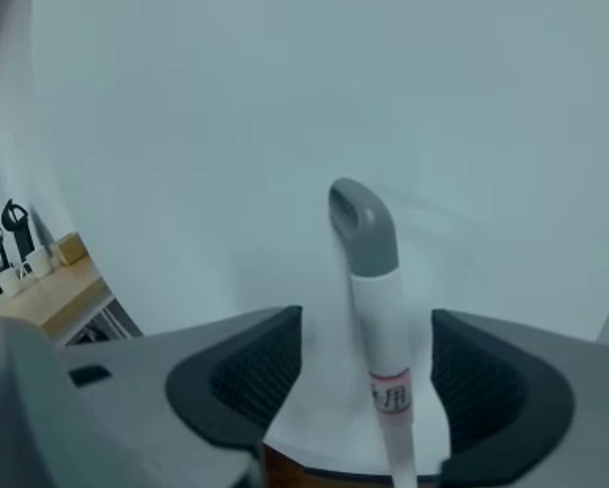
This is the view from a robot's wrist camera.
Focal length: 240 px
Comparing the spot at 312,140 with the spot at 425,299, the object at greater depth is the spot at 425,299.
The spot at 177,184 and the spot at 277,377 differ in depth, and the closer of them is the spot at 277,377.
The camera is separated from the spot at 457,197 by 0.097 meters.
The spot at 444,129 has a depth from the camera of 0.084 meters.
